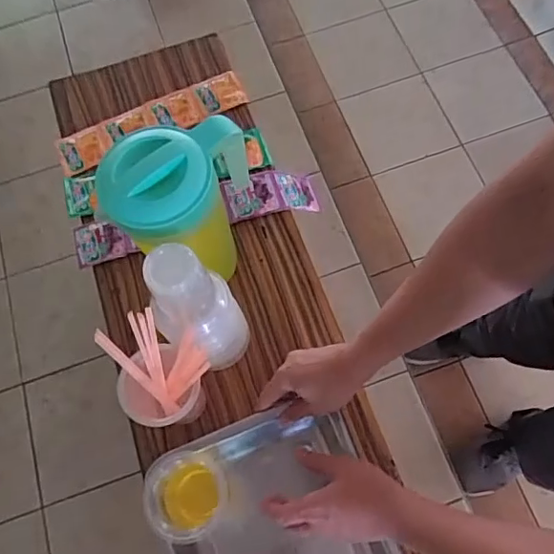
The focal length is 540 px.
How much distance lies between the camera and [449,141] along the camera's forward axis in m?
1.614

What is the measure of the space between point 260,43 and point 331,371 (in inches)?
56.45

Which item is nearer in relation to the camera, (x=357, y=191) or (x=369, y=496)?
(x=369, y=496)

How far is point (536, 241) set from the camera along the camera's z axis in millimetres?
413

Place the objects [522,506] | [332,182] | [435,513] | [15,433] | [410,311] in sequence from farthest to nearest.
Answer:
[332,182] > [15,433] > [522,506] > [410,311] > [435,513]

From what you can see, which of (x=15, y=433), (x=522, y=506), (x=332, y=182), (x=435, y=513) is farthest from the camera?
(x=332, y=182)

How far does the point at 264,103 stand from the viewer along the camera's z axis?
1.593 metres

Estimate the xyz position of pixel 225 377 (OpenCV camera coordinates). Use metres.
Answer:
(-0.066, 0.132, 0.716)

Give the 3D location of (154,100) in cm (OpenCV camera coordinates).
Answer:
(-19.7, -28.4, 88.9)

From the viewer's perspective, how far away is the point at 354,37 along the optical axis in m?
1.770

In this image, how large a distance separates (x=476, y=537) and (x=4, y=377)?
128.7 cm

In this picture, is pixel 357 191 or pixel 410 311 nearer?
pixel 410 311

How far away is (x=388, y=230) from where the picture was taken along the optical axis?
160.4 centimetres

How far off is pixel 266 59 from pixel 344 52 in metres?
0.259

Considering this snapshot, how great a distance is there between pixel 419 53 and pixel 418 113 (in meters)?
0.225

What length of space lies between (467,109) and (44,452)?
149.0 cm

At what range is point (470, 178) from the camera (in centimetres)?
161.6

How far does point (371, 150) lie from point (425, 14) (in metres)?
0.565

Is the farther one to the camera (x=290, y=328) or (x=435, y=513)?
(x=290, y=328)

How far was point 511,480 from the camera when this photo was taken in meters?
1.219

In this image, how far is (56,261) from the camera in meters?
1.481

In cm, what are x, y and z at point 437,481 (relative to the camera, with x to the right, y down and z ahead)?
(37.4, 47.6, 124.7)

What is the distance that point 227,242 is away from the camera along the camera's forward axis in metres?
1.039
